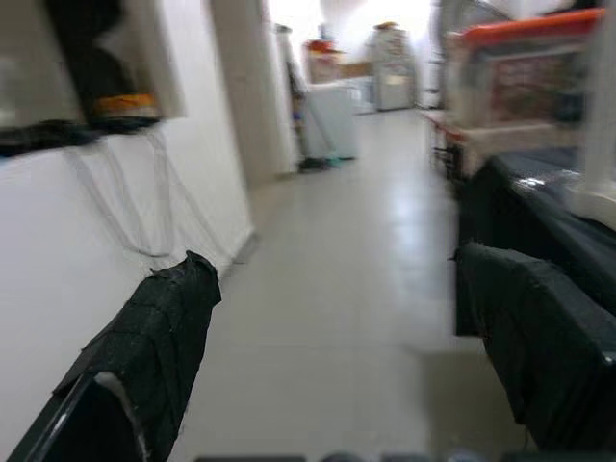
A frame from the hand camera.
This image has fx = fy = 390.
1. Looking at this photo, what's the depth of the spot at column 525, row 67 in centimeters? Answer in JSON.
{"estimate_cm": 101.5}
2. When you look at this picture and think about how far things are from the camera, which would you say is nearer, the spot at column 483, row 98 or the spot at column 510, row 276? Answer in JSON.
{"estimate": "spot at column 510, row 276"}
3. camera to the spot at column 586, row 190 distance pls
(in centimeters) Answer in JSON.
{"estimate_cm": 51.8}
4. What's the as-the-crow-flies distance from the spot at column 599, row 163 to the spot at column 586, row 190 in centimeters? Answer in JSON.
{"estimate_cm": 3.8}
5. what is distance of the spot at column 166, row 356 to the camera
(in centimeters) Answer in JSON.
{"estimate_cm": 7.3}
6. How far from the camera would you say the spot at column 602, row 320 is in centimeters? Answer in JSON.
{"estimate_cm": 6.5}
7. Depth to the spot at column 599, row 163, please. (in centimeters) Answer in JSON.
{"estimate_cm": 49.7}
